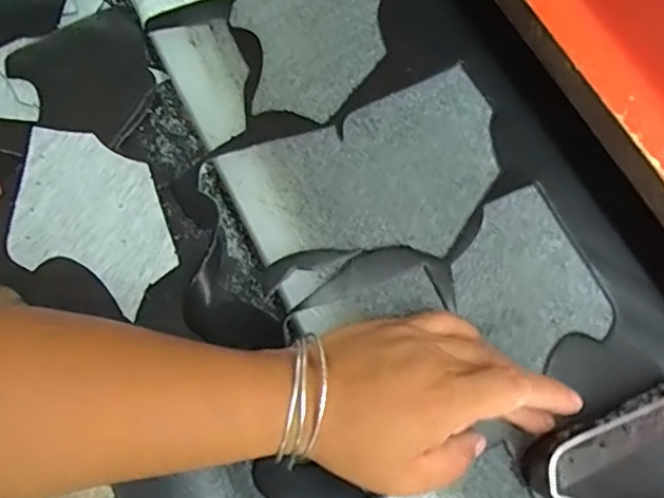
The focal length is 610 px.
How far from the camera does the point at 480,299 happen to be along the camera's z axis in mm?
392

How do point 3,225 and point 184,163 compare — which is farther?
point 184,163

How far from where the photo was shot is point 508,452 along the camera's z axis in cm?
36.9

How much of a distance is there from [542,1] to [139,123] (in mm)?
283

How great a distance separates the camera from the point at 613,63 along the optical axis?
353 millimetres

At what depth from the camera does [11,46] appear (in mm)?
413

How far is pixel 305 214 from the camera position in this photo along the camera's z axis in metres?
0.394

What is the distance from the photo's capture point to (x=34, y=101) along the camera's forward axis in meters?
0.415

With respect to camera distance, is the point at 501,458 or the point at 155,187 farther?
the point at 155,187

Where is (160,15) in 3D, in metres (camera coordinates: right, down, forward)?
(-0.121, -0.166, 0.412)

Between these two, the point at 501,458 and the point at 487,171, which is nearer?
the point at 501,458

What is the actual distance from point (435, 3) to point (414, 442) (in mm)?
299

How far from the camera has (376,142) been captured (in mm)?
413

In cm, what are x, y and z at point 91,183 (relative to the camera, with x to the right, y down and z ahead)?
(-16.6, -4.5, 40.6)

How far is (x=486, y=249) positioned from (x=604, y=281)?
7.6 cm

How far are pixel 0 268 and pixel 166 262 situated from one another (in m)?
0.102

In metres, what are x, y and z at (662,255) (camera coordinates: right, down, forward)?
(0.206, 0.003, 0.400)

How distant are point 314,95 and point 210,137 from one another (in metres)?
0.078

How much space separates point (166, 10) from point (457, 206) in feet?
0.801

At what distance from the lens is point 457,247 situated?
397 mm

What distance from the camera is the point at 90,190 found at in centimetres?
40.4
